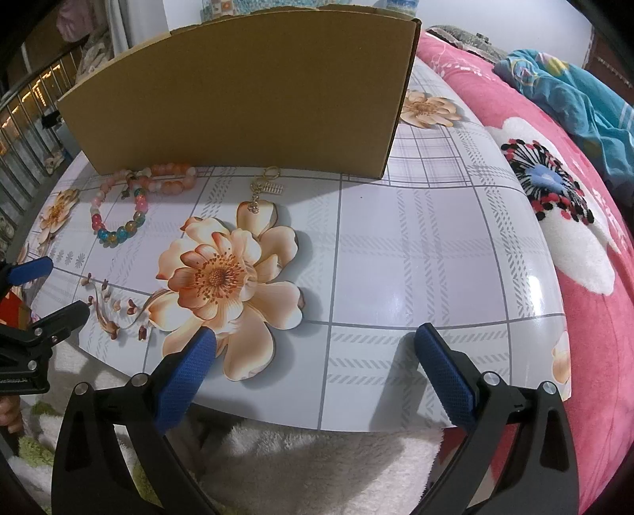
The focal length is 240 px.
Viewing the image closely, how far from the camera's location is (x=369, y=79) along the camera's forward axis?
3.62 inches

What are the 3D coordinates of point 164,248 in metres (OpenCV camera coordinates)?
(-0.095, -0.008, 0.133)

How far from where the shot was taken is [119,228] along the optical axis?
0.451 feet

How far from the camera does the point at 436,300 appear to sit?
11.0cm

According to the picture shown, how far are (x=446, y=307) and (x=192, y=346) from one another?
118 mm

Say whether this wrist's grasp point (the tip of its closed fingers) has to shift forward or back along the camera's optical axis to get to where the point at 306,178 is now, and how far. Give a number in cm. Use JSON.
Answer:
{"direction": "forward", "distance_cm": 2.7}

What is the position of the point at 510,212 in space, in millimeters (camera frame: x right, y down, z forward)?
(131, -32, 120)

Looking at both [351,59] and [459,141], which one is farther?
[459,141]

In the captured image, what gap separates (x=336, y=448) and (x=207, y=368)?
6.8 cm

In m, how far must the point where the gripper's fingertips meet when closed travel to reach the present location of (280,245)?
0.050

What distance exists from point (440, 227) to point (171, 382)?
0.151m

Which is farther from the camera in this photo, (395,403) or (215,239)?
(215,239)

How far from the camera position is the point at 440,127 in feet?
0.561

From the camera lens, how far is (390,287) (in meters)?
0.118

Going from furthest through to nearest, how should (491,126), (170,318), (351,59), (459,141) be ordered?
(491,126) > (459,141) > (170,318) > (351,59)

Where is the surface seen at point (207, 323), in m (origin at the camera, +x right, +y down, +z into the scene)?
(-0.054, 0.031, 0.112)

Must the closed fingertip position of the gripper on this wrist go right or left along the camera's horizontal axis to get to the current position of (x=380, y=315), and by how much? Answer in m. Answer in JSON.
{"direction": "right", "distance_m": 0.031}

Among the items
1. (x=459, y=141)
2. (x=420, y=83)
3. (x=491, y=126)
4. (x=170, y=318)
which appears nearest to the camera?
(x=170, y=318)

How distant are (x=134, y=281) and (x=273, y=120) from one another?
0.130 metres

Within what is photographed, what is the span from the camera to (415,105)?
19.6 cm

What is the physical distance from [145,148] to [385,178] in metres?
0.187

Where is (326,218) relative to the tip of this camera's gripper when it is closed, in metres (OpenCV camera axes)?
(0.006, -0.061, 0.011)

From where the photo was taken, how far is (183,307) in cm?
11.5

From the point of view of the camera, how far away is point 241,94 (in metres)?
0.107

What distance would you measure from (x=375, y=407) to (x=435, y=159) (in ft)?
0.551

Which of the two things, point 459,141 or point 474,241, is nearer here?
point 474,241

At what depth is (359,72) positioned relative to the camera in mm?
89
